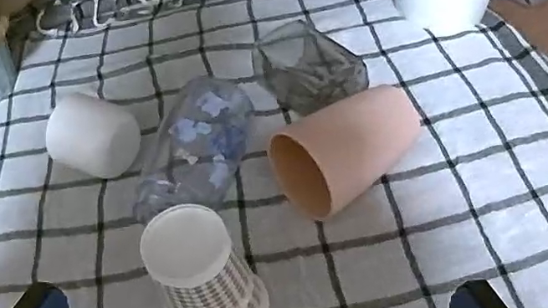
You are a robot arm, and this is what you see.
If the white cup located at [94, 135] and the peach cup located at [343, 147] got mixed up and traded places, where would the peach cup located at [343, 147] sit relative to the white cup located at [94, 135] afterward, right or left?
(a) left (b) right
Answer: a
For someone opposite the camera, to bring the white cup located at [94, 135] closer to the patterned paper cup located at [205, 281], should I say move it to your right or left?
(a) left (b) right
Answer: a
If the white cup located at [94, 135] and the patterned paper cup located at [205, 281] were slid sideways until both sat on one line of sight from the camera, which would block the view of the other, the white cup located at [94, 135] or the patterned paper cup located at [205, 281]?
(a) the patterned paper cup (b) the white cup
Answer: a
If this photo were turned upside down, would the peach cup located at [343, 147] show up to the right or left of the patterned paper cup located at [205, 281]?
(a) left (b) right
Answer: a
